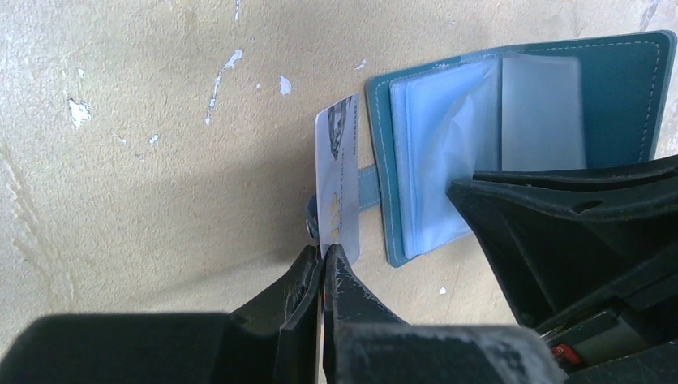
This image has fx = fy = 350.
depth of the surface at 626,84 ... 142 millimeters
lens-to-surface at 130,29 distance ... 113 millimeters
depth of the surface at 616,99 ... 146 millimeters
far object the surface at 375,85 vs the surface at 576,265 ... the surface at 375,85
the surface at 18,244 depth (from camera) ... 115 millimeters
